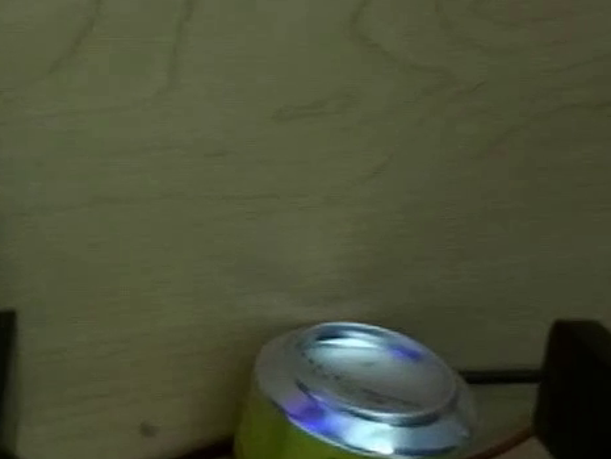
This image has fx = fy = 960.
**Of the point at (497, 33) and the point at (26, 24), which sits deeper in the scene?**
the point at (497, 33)

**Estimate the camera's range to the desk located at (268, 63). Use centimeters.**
about 28.9cm

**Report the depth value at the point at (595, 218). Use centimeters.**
about 35.0cm

